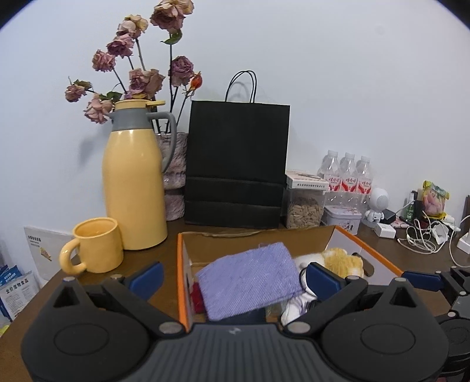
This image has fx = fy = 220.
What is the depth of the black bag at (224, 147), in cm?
55.1
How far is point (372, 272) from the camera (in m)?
0.321
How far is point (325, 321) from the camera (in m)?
0.063
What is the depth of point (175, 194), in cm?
57.0
